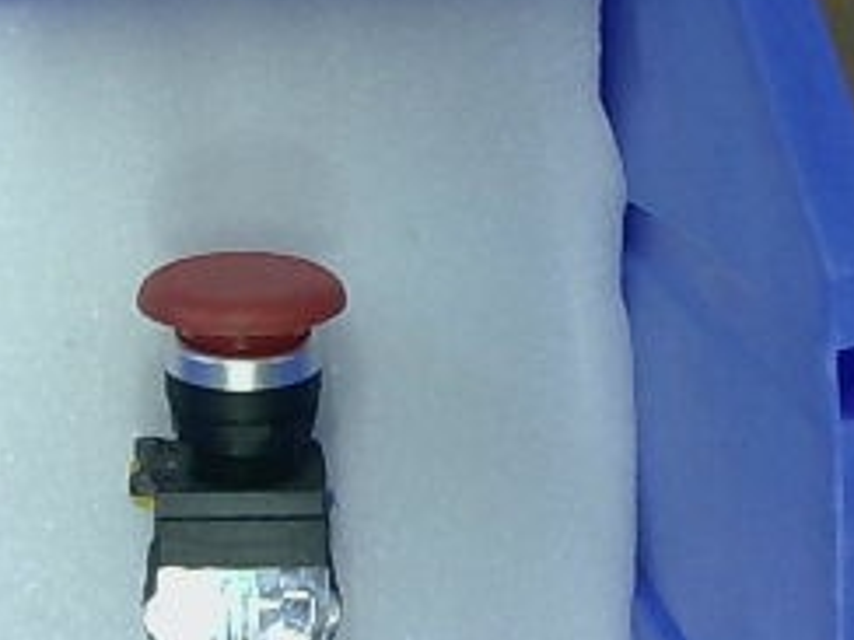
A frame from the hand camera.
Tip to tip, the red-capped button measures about 37 mm.
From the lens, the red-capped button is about 288 mm away.
